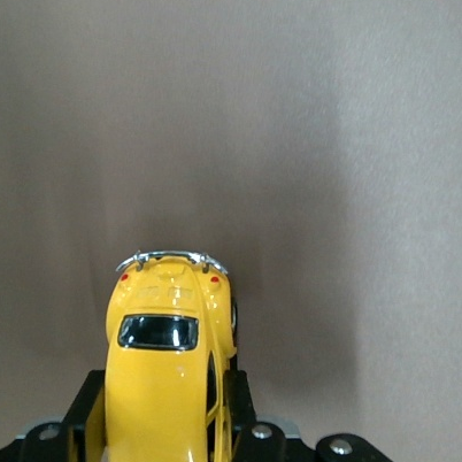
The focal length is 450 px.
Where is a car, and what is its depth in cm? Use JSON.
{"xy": [163, 341], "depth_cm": 13.8}
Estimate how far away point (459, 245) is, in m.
0.150
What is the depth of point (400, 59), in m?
0.147
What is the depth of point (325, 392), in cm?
16.4
